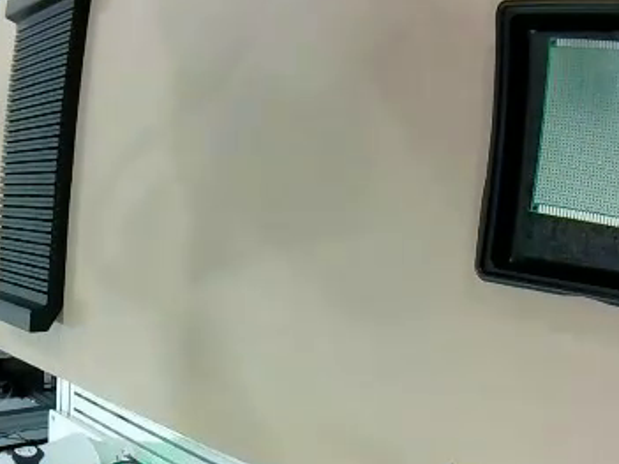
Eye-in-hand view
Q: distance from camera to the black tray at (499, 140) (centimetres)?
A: ~40.7 centimetres
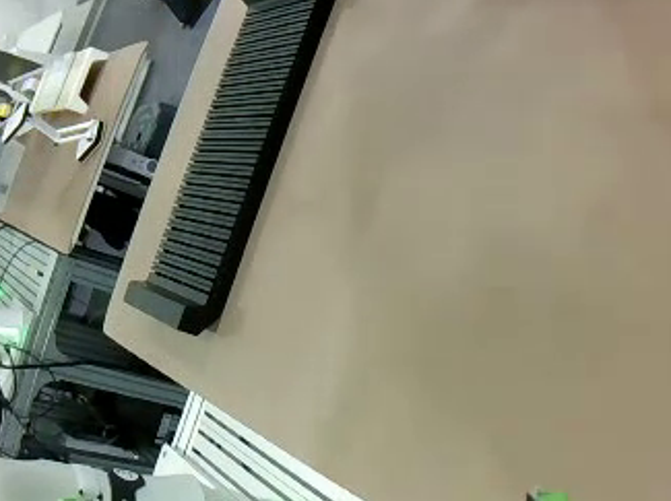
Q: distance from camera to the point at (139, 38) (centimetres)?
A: ~438.6 centimetres
